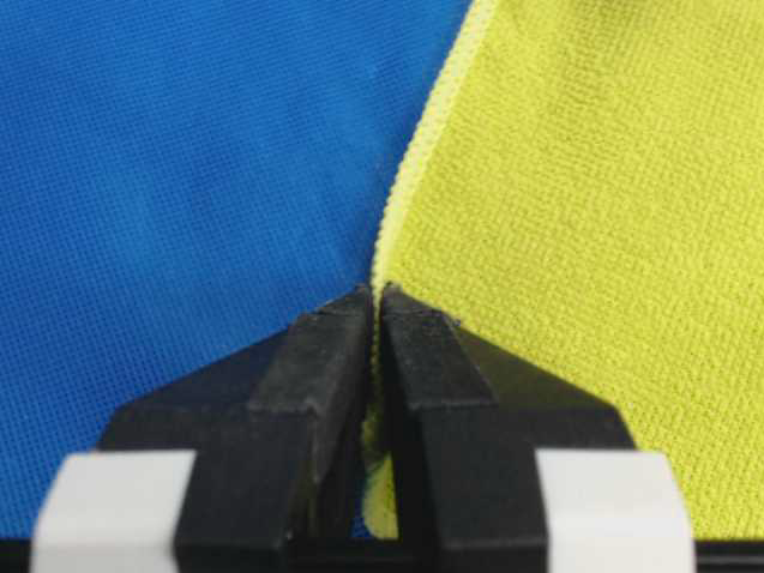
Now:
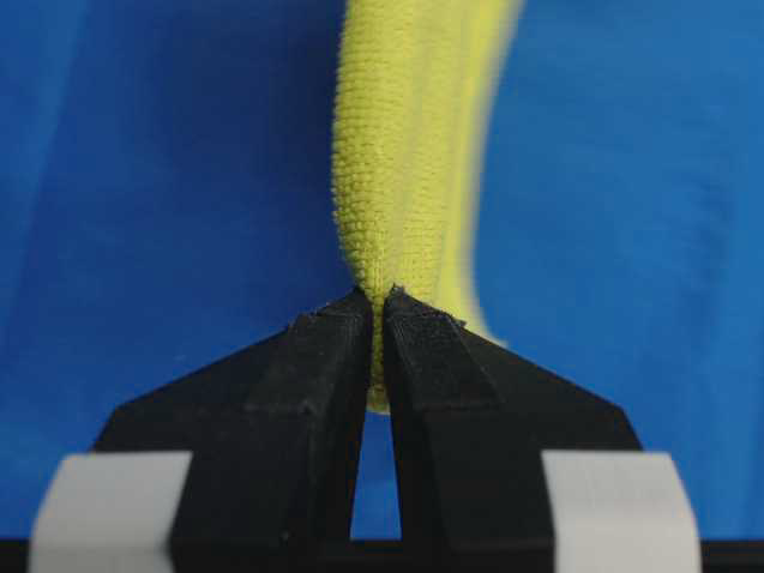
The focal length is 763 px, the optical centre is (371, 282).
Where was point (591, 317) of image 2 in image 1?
out of view
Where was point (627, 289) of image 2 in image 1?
out of view
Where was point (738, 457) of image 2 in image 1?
out of view
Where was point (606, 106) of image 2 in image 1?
out of view
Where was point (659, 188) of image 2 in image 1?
out of view
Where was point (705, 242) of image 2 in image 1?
out of view
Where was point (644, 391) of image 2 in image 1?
out of view
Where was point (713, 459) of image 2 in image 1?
out of view
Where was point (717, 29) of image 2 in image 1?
out of view
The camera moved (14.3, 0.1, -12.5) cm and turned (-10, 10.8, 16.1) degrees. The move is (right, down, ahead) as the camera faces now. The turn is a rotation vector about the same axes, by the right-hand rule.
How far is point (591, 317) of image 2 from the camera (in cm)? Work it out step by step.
Same point in image 1: out of view, so can't triangulate
Depth by eye ~ 24.6 cm
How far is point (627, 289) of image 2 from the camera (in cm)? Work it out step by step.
Same point in image 1: out of view, so can't triangulate
Depth by eye ~ 24.9 cm
